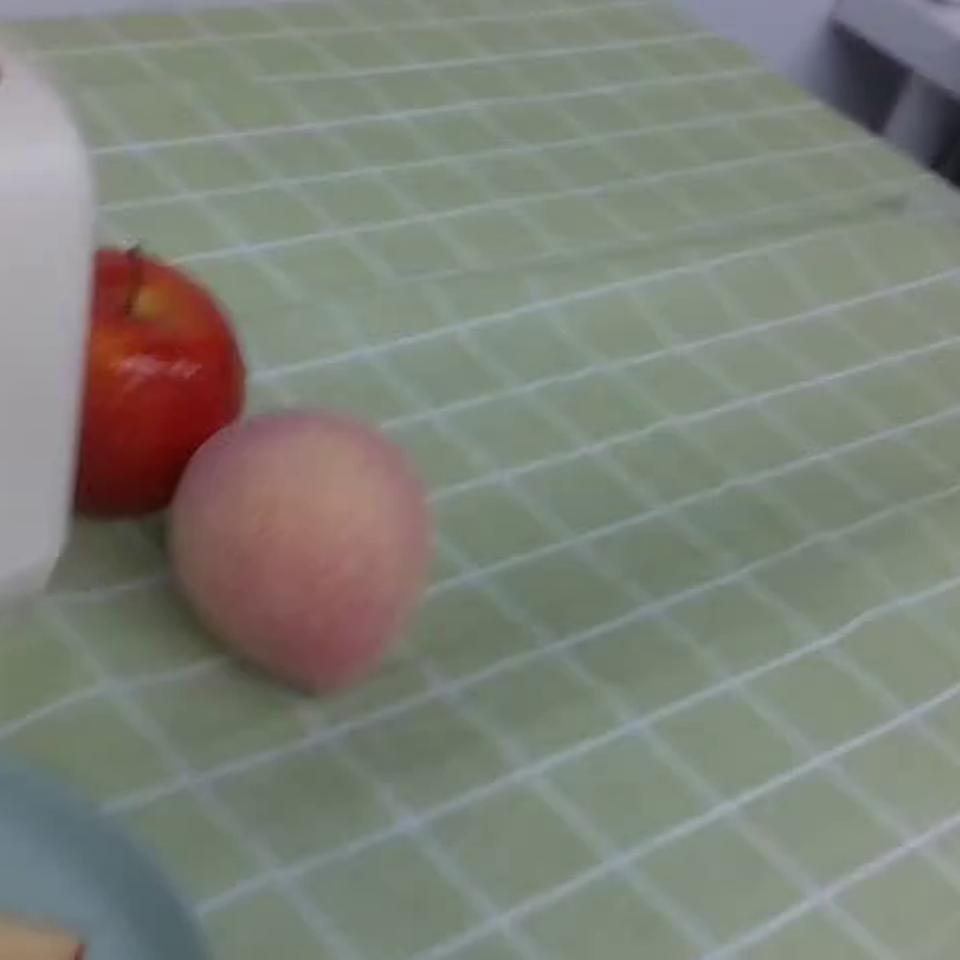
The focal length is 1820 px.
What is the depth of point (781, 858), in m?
0.542
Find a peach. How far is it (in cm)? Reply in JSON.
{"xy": [295, 519], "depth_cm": 49.6}
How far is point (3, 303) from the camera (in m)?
0.419
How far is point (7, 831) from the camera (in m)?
0.452
